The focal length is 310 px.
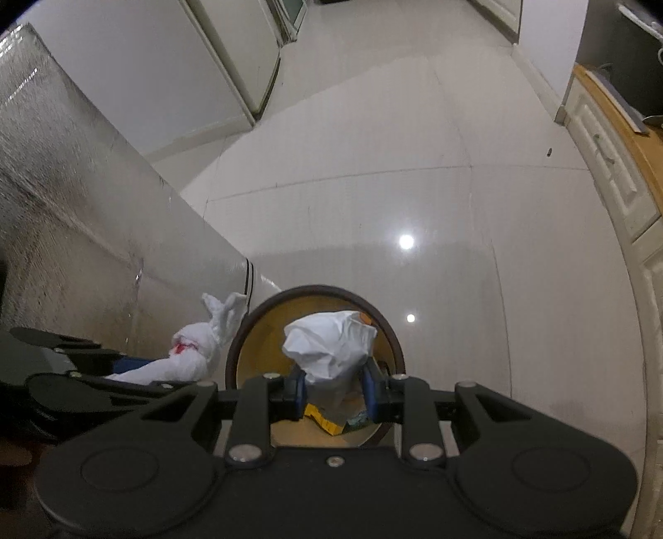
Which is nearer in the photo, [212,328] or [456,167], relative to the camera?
[212,328]

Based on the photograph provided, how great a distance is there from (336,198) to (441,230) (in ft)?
0.925

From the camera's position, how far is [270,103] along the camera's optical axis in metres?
1.011

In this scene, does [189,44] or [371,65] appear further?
[371,65]

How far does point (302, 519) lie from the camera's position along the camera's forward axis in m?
0.039

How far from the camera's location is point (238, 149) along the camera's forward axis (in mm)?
948

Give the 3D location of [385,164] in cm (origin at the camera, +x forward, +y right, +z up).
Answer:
(79.1, 12.8, 33.6)

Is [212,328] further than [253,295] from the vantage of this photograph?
No

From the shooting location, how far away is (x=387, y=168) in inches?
30.99

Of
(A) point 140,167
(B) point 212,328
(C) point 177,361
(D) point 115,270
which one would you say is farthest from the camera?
(A) point 140,167

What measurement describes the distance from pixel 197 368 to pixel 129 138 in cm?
120.5

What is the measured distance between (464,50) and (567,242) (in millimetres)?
953

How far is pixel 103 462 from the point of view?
0.041m

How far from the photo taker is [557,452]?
46 mm

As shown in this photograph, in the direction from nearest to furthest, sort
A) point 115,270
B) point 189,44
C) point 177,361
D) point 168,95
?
point 177,361
point 115,270
point 189,44
point 168,95

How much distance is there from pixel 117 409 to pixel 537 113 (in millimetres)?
1196

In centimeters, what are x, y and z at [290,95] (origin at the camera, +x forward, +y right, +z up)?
(100.5, -18.6, 73.3)

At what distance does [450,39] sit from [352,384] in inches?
60.15

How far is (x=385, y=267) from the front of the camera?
69.4cm

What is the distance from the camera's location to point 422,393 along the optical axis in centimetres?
8.8

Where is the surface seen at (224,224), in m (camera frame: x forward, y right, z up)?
(0.842, -0.331, 0.183)

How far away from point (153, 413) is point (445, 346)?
610mm

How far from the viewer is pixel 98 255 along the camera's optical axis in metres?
0.298
